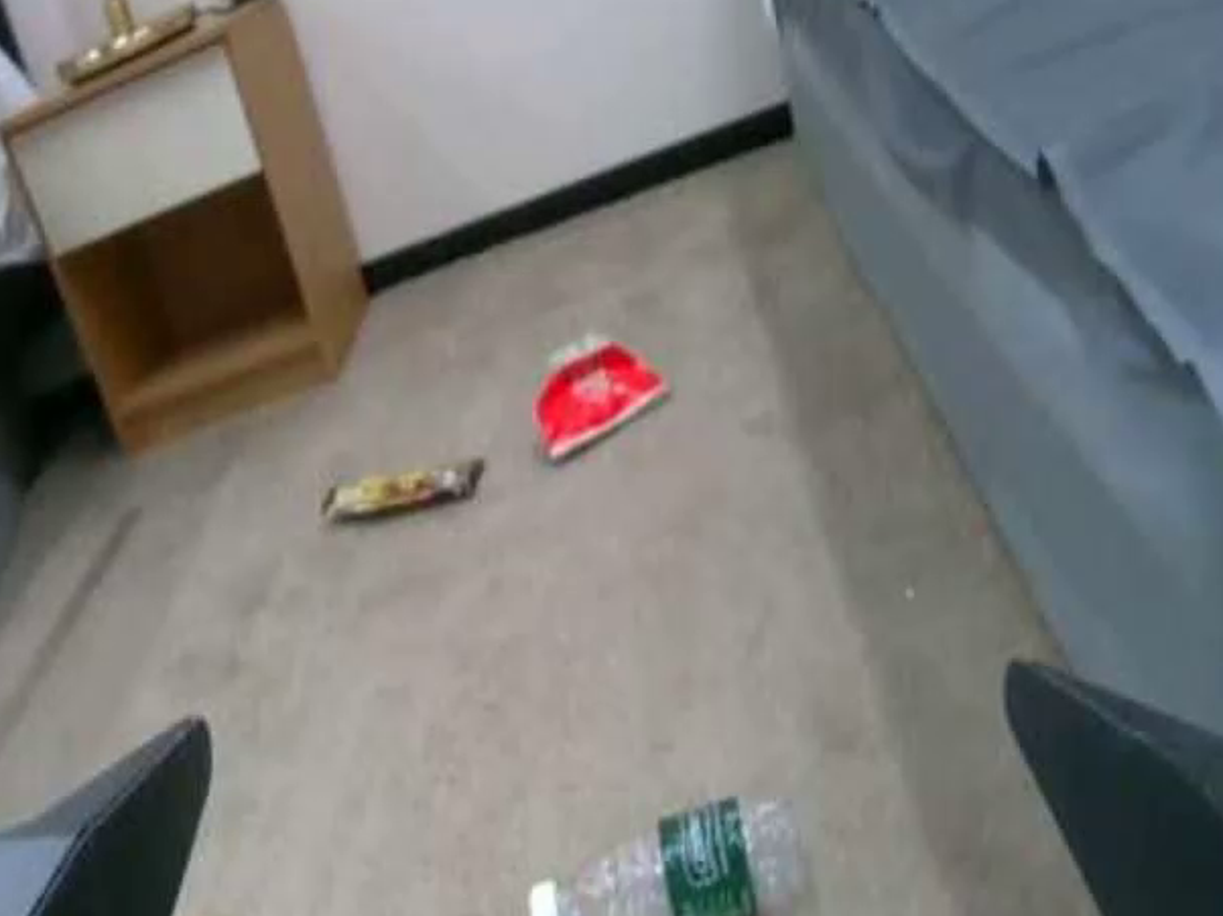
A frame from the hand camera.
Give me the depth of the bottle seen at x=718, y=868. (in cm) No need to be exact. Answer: 62 cm
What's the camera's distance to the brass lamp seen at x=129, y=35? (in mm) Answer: 1549 mm
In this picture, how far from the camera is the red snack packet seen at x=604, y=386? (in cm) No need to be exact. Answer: 122 cm
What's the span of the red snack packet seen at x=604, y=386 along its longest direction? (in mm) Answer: 141 mm
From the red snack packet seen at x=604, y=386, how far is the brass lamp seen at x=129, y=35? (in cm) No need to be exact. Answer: 92 cm
